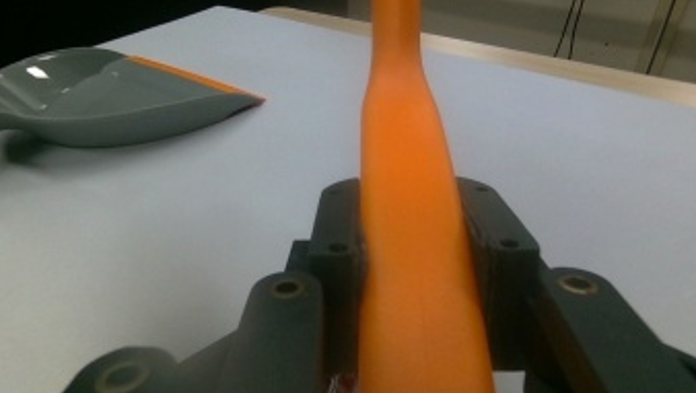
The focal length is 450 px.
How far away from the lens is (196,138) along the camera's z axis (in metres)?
0.312

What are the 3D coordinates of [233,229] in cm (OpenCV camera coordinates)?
(-5.9, 1.7, 23.4)

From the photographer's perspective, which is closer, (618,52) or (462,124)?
(462,124)

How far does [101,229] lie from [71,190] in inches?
1.99

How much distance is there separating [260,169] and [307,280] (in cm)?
21.2

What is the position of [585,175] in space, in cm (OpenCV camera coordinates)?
(13.8, -1.2, 25.4)

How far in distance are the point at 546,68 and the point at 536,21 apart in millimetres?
1028

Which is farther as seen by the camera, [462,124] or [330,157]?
[462,124]

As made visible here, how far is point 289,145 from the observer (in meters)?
0.299

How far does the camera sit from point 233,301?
19.6 cm

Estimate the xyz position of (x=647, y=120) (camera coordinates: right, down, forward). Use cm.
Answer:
(20.9, -5.3, 30.1)

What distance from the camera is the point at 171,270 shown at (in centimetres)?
21.3

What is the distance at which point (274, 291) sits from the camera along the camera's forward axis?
7.1 centimetres

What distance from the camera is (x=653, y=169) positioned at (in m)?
0.256

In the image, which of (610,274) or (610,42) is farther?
(610,42)

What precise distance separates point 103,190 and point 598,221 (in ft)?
0.904

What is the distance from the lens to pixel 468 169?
0.871ft

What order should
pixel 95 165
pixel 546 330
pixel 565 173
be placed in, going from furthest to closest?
1. pixel 95 165
2. pixel 565 173
3. pixel 546 330

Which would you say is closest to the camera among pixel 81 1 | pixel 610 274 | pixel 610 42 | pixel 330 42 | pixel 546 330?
pixel 546 330

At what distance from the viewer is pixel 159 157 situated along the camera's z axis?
295 millimetres

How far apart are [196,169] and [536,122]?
23.0 cm

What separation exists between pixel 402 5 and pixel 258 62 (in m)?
0.350

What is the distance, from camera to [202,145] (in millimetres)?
305
